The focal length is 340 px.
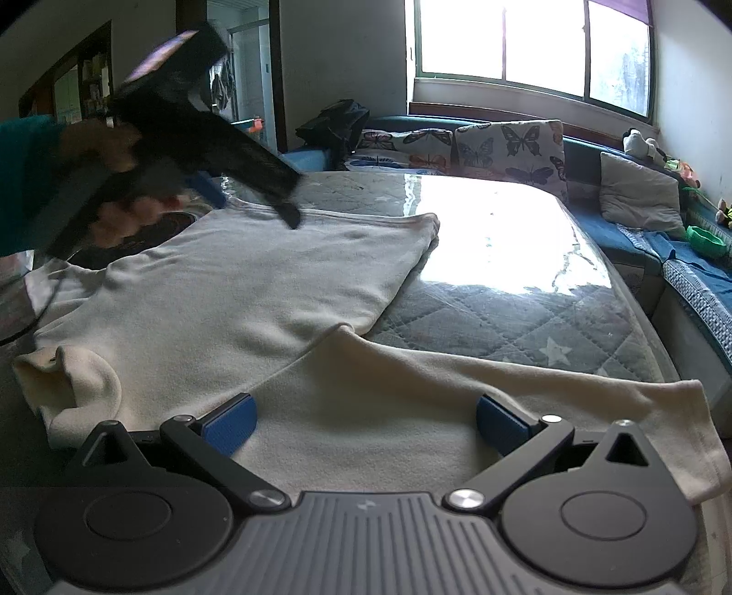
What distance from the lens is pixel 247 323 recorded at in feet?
0.695

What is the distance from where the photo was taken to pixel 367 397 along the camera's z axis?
162 mm

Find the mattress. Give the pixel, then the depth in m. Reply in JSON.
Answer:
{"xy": [526, 311], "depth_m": 0.229}

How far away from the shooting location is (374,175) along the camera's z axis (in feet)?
1.853

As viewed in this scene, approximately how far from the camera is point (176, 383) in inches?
6.56

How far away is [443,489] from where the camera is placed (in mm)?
123

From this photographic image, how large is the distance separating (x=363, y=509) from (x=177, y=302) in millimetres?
236

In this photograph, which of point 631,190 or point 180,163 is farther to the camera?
point 631,190

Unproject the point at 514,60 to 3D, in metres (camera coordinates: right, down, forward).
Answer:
(1.139, -1.972, 1.855)

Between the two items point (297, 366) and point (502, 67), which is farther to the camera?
point (502, 67)

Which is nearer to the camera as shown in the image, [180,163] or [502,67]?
[180,163]

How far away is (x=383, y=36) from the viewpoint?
1.464 m

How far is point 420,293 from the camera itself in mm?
252

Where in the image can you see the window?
[535, 51]

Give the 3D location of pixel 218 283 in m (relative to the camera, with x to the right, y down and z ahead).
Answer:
(-0.120, -0.029, 0.258)

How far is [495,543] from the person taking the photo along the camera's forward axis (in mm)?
44

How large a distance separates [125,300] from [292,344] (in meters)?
0.170

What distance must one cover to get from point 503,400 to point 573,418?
0.052 m

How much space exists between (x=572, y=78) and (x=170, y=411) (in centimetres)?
304.6
